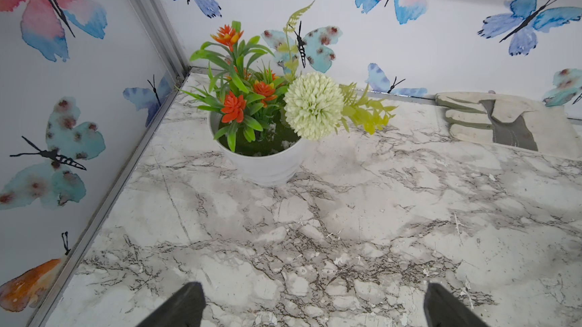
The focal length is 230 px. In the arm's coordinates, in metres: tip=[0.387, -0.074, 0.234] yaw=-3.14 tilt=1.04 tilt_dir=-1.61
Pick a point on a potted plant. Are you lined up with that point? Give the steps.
Potted plant: pixel (272, 112)
Where the gripper would land if lowered straight down: (298, 309)
Offset right in the image ≈ -0.039 m
Offset up in the image ≈ 0.179 m
Image right, in the arm's axes = (cos(yaw), sin(yaw)) = (cos(-3.14), sin(-3.14)) = (-1.000, -0.002)
Image up, in the arm's axes = (-sin(yaw), cos(yaw)) = (0.002, -1.000)
Move = offset right · image right + offset up · image up = -0.039 · (-1.000, -0.002) + 0.179 · (0.002, -1.000) = (0.039, -0.179) m
New position = tip + move = (0.387, -0.074) + (0.039, -0.179) = (0.426, -0.253) m
Distance to move = √(0.039² + (-0.179)²) = 0.183 m
Lined up (within 0.02 m)? 0.183 ≥ 0.02, so no
